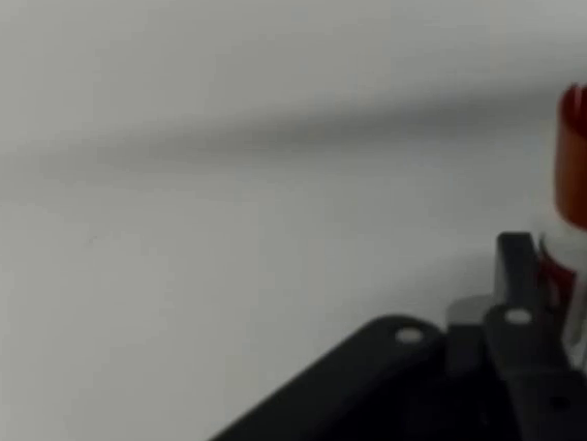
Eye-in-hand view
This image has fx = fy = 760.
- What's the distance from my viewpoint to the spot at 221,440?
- 10.1 centimetres
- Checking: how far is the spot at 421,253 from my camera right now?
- 20.1 centimetres
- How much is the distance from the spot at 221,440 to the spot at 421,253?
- 11.1 centimetres
